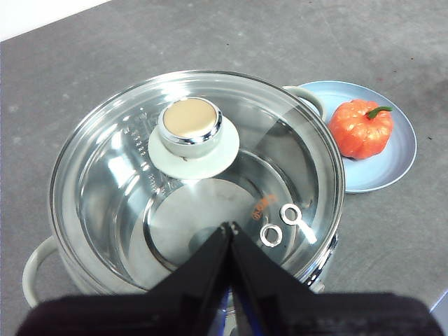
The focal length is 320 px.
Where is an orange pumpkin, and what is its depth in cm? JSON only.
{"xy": [361, 125], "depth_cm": 40.0}
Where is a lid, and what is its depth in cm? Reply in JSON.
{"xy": [190, 152], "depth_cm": 22.4}
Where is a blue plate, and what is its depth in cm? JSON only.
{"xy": [371, 174], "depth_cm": 42.1}
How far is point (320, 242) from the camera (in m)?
0.236
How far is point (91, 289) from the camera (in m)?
0.221
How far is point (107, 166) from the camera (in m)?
0.308
